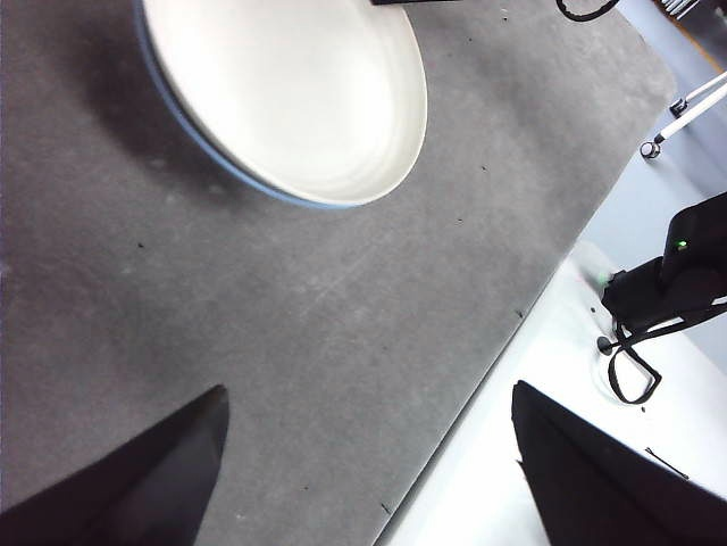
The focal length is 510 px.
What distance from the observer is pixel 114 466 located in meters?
0.085

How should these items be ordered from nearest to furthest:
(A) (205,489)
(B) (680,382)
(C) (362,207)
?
(A) (205,489), (C) (362,207), (B) (680,382)

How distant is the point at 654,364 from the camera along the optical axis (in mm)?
540

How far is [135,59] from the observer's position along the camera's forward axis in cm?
40.9

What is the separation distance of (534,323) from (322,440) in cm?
24.0

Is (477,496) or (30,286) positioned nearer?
(30,286)

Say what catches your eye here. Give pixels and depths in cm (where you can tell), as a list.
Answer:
- blue plate (233, 171)
- white plate (285, 92): 35.4 cm

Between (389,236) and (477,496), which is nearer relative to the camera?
(477,496)

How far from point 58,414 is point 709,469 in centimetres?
57.1

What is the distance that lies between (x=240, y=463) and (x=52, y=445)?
105 millimetres

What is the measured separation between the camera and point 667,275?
0.458 meters

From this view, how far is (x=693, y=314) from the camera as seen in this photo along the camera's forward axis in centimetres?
45.2

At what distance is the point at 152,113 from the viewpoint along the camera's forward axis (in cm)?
39.7

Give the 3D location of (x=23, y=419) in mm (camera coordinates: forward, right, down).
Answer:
(287, -193, 81)

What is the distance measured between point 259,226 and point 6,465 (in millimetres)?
215

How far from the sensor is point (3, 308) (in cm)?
30.3

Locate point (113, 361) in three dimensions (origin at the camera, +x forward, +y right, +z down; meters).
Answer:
(0.318, -0.159, 0.054)

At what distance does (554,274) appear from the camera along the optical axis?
1.742 feet
